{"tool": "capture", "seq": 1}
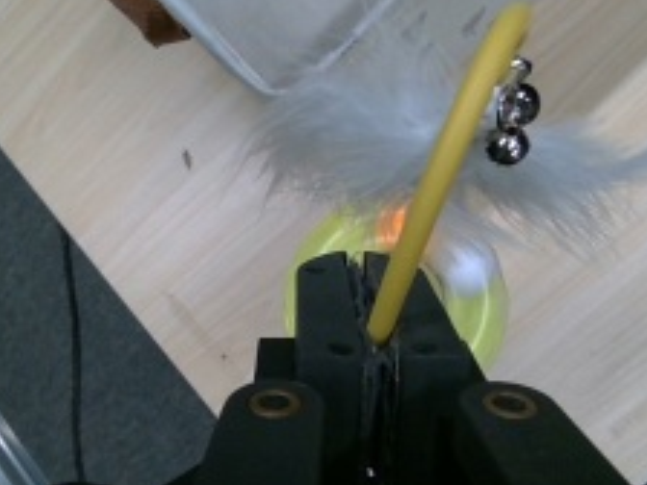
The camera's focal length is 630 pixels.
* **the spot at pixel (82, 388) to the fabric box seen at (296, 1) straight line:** 36.8 inches
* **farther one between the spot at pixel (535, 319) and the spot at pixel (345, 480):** the spot at pixel (535, 319)
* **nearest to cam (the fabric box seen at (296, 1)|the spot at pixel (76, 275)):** the fabric box seen at (296, 1)
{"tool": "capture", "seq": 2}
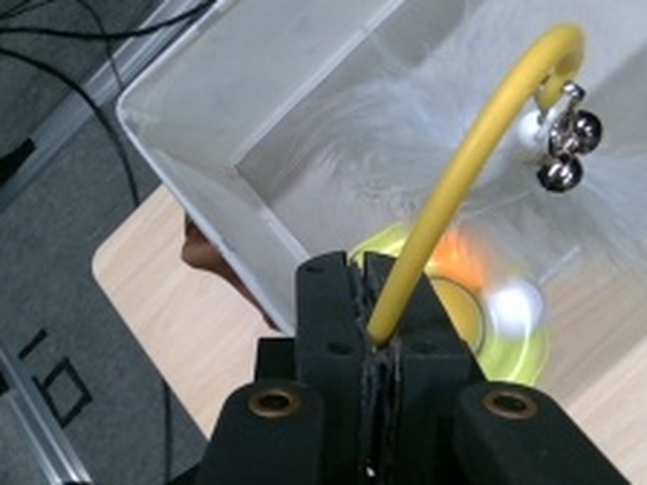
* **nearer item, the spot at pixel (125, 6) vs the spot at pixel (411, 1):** the spot at pixel (411, 1)
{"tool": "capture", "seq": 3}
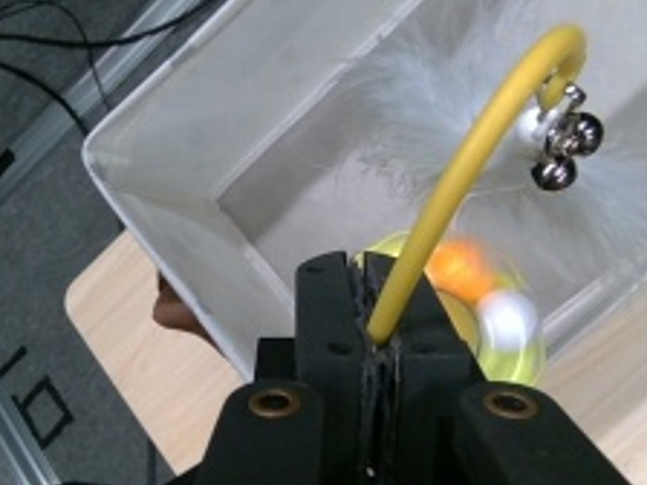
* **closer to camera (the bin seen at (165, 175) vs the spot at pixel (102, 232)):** the bin seen at (165, 175)
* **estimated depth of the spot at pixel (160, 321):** 14.7 inches
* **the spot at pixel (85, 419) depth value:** 50.7 inches
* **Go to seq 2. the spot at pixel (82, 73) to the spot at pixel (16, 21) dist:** 9.9 inches
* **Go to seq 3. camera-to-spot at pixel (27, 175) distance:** 54.8 inches
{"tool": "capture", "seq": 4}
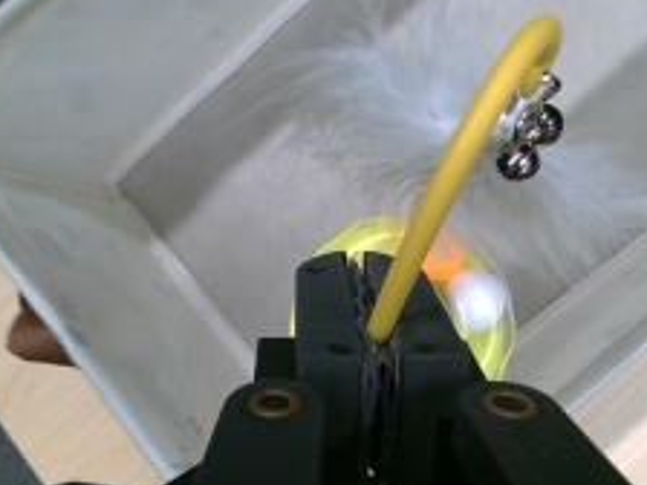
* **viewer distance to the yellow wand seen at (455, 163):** 3.5 inches
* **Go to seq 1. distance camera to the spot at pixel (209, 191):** 18.6 inches
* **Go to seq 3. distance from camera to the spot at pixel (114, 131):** 15.7 inches
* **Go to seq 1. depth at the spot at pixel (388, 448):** 3.5 inches
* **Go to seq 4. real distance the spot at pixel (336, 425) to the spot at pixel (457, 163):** 1.6 inches
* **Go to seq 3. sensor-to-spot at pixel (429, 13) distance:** 20.9 inches
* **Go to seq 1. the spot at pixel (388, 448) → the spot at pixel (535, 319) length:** 14.4 inches
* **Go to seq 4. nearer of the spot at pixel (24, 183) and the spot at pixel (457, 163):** the spot at pixel (457, 163)
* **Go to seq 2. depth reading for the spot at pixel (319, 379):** 3.5 inches
